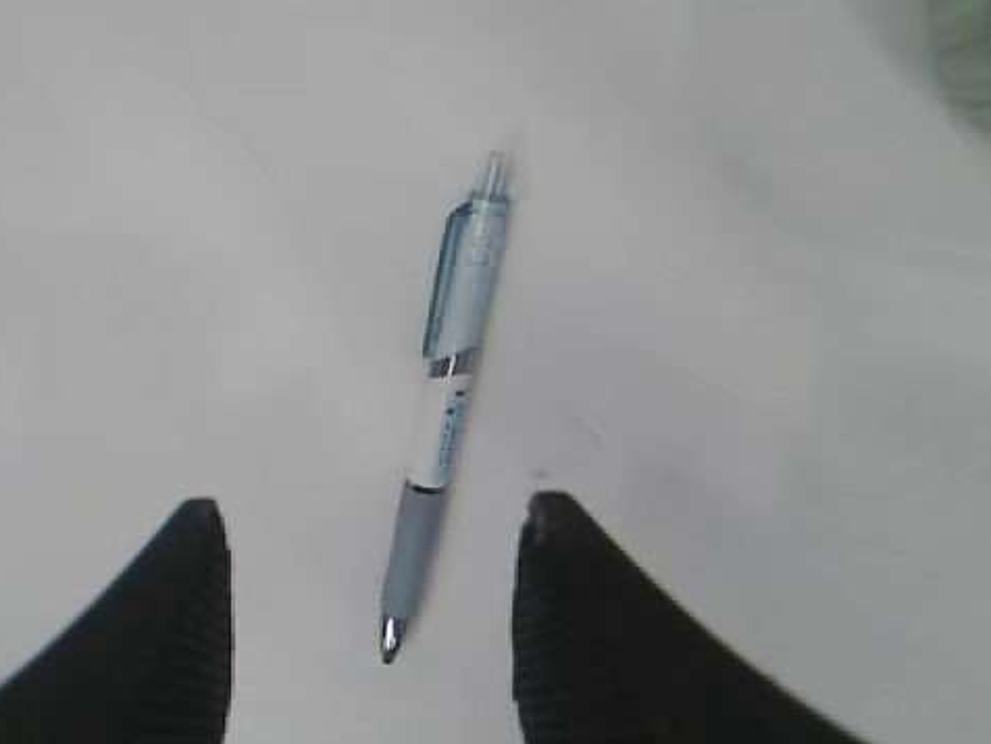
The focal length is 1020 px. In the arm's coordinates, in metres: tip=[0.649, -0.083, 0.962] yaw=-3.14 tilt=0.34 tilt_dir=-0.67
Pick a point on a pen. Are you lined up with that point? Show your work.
Pen: pixel (477, 226)
Going straight down, the gripper lands at: (517, 270)
Gap right in the picture ≈ -0.011 m
Gap up in the picture ≈ 0.012 m
Picture right, in the arm's axes = (cos(yaw), sin(yaw)) = (cos(-3.14), sin(-3.14)) = (-1.000, -0.002)
Picture up, in the arm's axes = (-sin(yaw), cos(yaw)) = (0.002, -1.000)
Move = gap right × picture right + gap up × picture up = -0.011 × (-1.000, -0.002) + 0.012 × (0.002, -1.000) = (0.011, -0.012) m
Target = tip + move = (0.649, -0.083) + (0.011, -0.012) = (0.660, -0.095) m
Length of the move = √(0.011² + (-0.012)²) = 0.016 m
Lined up (within 0.02 m)? 0.016 < 0.02, so yes
